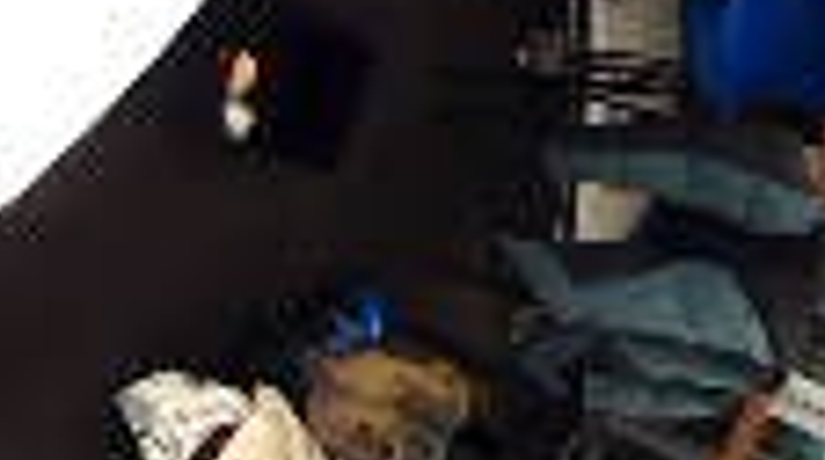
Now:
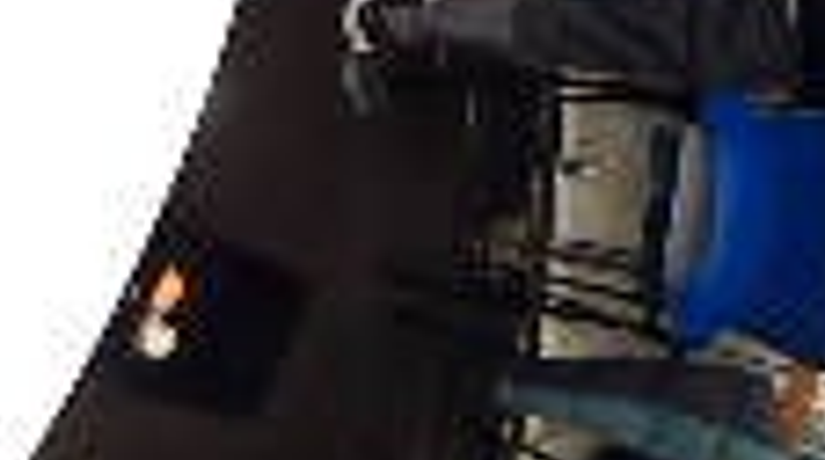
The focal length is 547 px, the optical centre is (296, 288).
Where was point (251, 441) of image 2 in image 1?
[324, 222]
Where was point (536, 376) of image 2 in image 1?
[582, 141]
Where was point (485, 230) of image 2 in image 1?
[526, 39]
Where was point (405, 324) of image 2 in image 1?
[456, 120]
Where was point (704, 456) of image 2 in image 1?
[742, 200]
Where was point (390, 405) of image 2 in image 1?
[447, 200]
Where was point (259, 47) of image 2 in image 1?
out of view
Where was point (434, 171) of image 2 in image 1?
out of view
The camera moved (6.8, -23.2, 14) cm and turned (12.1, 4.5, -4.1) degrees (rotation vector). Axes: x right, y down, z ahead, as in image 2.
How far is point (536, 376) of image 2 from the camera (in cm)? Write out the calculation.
Match in image 1: (582, 141)
Lens distortion: too large to triangulate
Depth by eye ≈ 106.9 cm
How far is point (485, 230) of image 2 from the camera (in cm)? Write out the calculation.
Match in image 1: (526, 39)
Lens distortion: too large to triangulate
Depth by eye ≈ 173.1 cm
